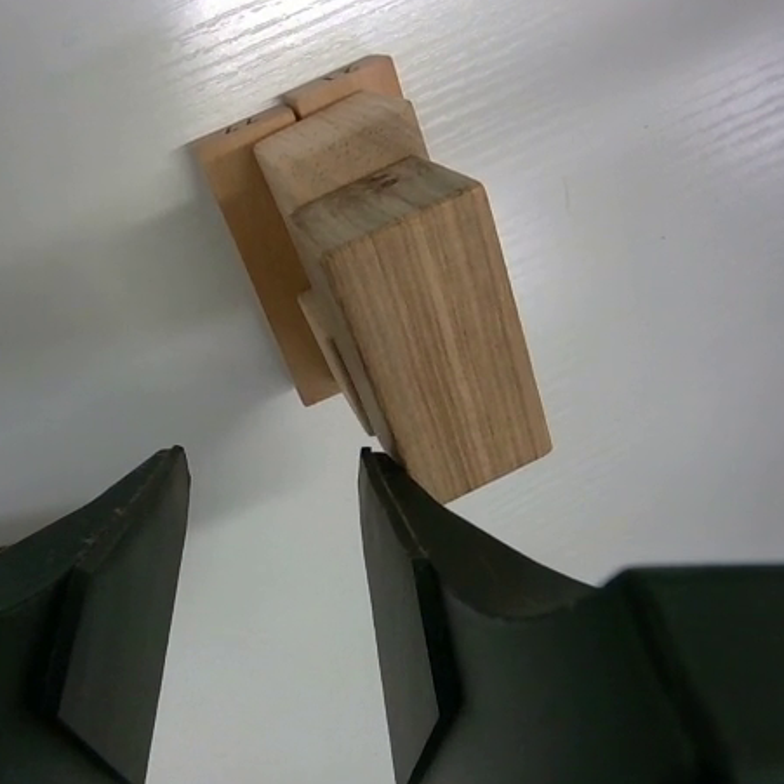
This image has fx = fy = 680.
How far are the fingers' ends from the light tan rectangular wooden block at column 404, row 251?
approximately 60 mm
